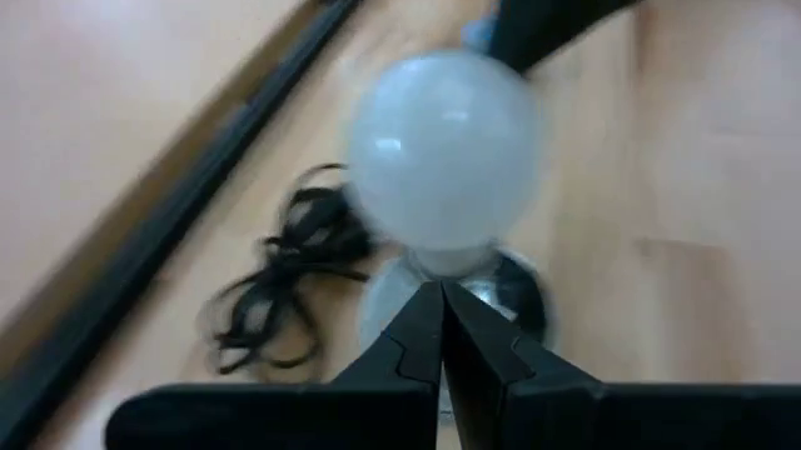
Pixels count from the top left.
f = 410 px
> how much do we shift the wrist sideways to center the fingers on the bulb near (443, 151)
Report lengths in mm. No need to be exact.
1 to the right
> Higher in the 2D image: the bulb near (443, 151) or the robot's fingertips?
the bulb near (443, 151)
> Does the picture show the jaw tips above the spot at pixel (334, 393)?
yes
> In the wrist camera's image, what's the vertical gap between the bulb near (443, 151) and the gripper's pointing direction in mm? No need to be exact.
37 up
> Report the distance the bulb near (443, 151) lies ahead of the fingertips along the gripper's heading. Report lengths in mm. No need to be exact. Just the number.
18
